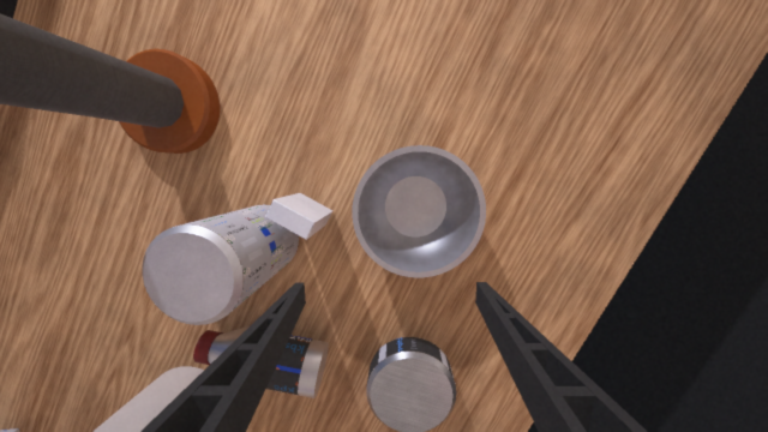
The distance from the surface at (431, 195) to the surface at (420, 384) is 18 centimeters.
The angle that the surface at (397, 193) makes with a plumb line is 89 deg.
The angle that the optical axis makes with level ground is 81 deg.
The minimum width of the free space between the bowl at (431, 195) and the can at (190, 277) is 6 centimeters.
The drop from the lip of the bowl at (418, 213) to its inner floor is 4 centimeters.
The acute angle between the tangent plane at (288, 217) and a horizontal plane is 1 deg.
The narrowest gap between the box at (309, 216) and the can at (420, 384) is 13 centimeters.
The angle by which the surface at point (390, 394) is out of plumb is 90 deg.
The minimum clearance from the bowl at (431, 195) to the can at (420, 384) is 8 centimeters.
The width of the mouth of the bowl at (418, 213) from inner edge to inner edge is 10 centimeters.
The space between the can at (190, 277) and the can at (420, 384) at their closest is 13 centimeters.
